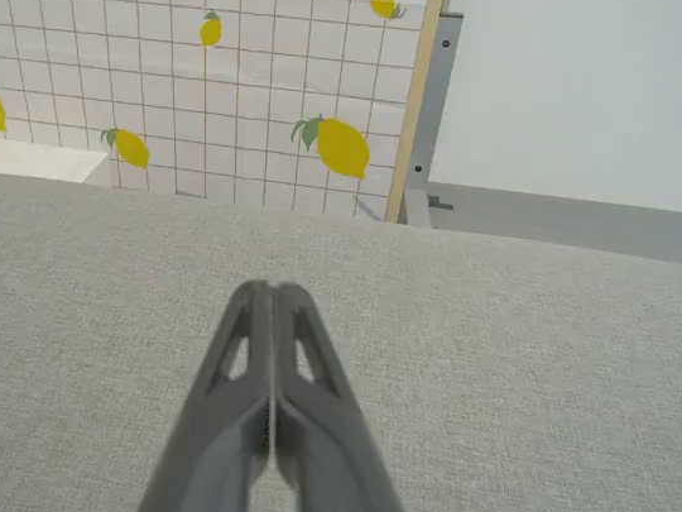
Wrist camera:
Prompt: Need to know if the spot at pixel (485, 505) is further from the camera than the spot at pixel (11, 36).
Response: no

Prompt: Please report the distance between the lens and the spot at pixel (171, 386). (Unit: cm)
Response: 28.9cm

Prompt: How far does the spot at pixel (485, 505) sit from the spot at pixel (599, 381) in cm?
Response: 11.4cm

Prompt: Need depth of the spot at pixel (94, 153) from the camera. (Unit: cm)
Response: 95.8cm

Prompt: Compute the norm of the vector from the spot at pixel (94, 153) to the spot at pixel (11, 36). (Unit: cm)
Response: 21.1cm

